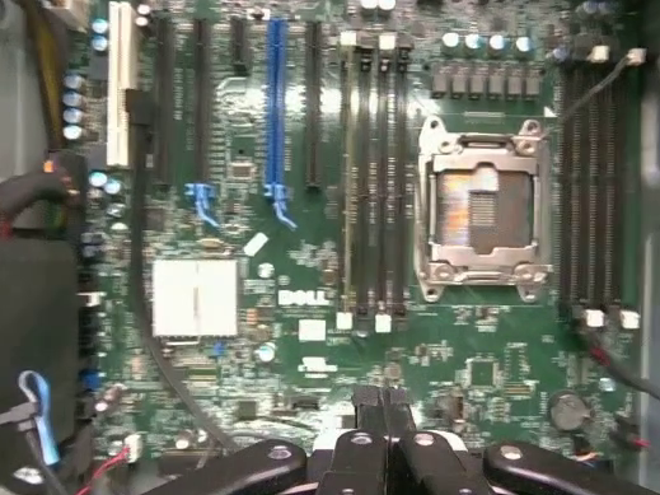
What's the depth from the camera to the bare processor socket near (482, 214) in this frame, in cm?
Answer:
About 27.7 cm
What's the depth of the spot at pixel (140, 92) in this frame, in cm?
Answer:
About 26.1 cm
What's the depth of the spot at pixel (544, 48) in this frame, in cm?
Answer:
About 27.9 cm
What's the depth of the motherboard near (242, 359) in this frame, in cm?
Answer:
About 28.1 cm
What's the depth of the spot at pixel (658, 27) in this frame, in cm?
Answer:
About 26.6 cm
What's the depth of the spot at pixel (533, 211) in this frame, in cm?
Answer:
About 27.7 cm
